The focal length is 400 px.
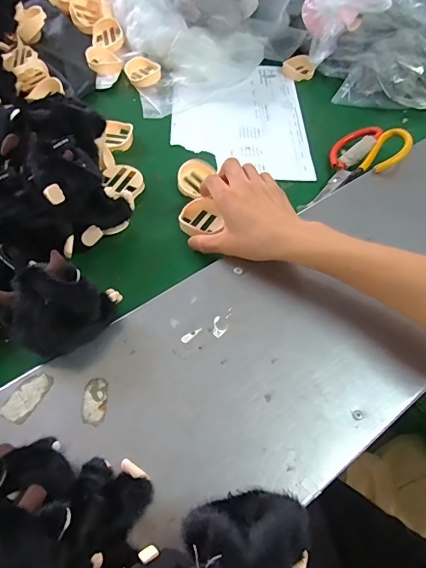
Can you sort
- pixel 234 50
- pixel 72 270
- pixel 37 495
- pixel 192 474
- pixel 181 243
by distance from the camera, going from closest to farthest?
pixel 37 495 < pixel 192 474 < pixel 72 270 < pixel 181 243 < pixel 234 50

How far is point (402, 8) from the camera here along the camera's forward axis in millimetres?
626

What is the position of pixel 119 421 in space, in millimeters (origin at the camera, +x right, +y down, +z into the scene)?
(-84, 124, 364)

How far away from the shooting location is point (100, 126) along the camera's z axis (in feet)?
1.663

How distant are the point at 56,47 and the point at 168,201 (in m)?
0.353

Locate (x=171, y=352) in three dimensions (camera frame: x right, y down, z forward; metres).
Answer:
(-0.042, 0.068, 0.401)

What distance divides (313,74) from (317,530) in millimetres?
701

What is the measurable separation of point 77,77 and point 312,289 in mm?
505

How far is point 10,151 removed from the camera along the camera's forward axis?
18.03 inches

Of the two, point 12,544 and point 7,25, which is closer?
point 12,544

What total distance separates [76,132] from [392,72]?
1.662 feet

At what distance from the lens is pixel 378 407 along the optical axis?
1.251 feet

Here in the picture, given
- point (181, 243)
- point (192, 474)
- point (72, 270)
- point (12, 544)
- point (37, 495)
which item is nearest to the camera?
point (12, 544)

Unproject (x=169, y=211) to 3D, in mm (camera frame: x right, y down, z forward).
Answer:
(-57, -94, 526)

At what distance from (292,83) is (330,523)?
662 mm

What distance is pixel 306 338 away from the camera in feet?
1.368

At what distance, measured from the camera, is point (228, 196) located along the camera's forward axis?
43.8 cm

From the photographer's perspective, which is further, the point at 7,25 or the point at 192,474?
the point at 7,25

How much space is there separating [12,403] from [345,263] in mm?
334

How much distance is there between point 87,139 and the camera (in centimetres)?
50.3

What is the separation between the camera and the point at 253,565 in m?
0.208

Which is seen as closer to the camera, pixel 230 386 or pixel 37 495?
pixel 37 495

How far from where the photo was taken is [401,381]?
40.1 cm
